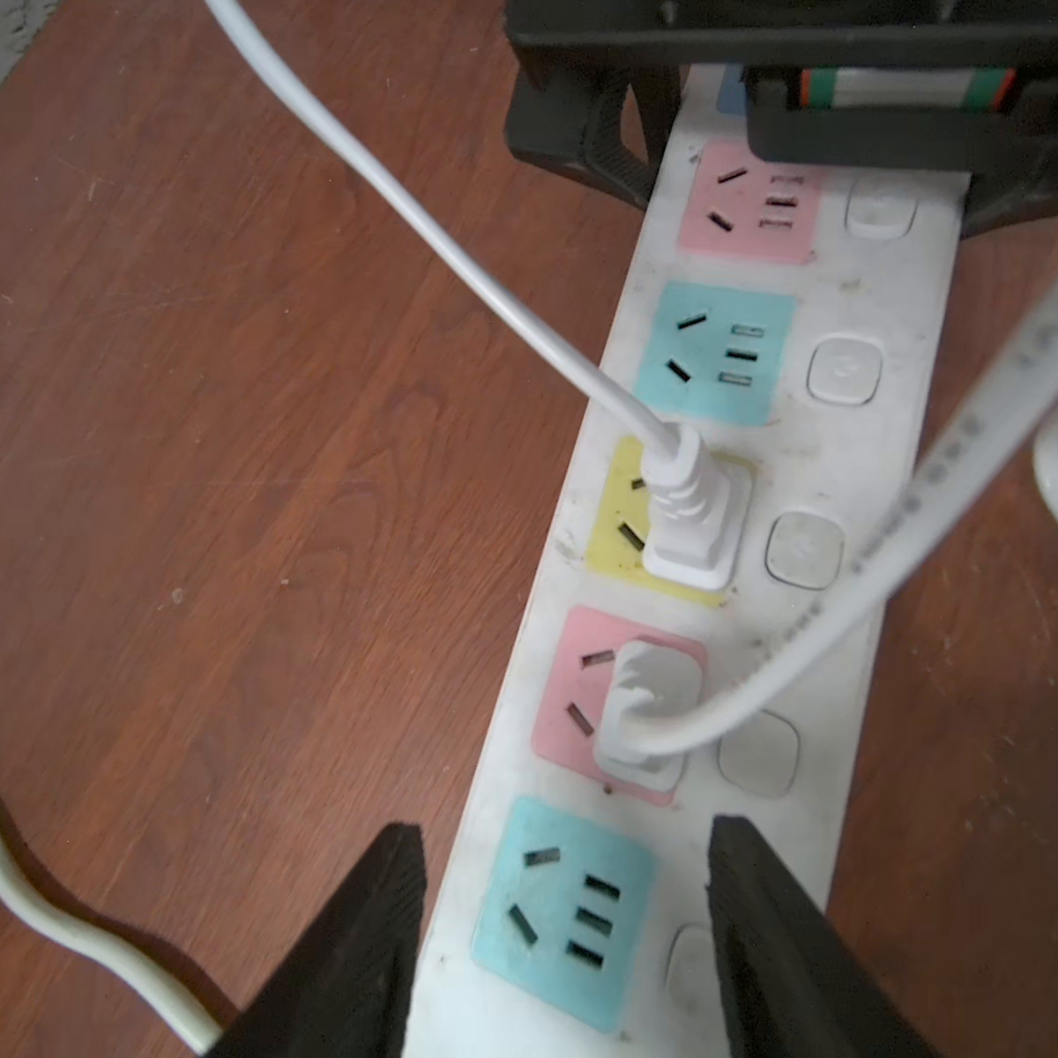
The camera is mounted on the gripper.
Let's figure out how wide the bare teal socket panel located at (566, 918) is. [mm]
33
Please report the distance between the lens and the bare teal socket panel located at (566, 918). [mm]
121
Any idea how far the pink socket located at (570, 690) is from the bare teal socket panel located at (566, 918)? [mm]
42
